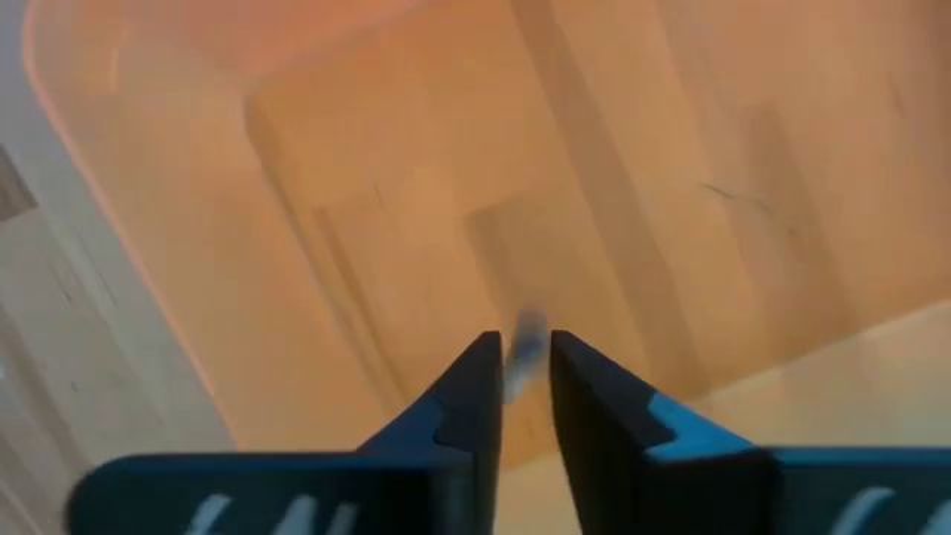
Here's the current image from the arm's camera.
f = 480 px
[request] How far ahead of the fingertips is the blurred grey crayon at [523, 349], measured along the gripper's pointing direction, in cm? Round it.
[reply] 6 centimetres
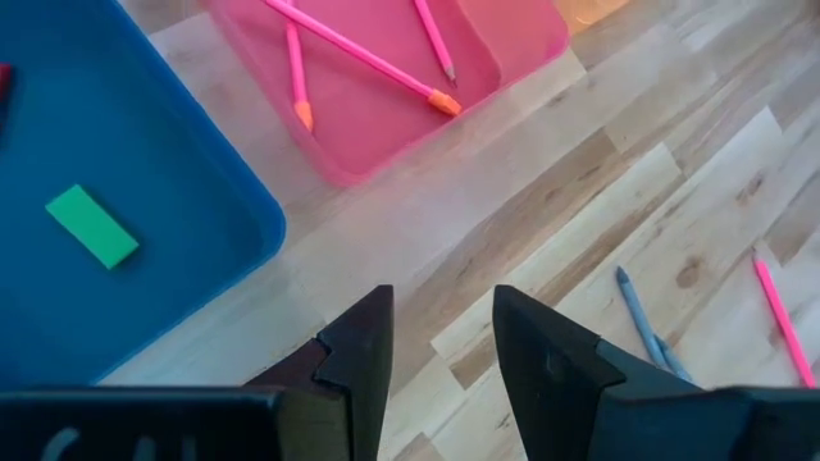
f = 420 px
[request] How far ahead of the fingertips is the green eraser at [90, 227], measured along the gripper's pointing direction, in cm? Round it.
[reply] 12 centimetres
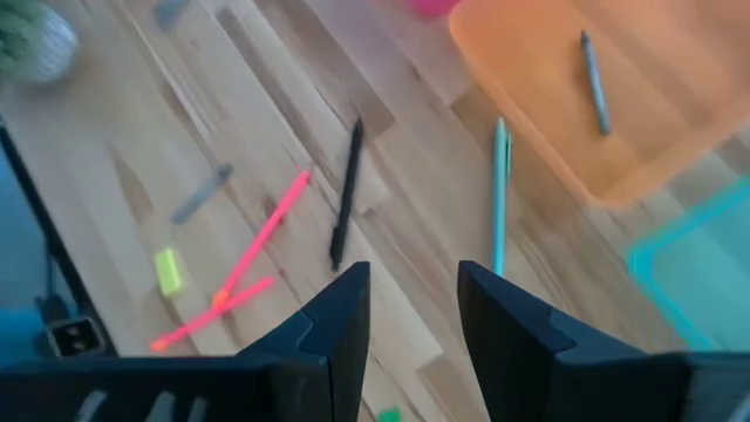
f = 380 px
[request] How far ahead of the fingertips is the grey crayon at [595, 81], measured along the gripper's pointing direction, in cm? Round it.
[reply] 23 centimetres
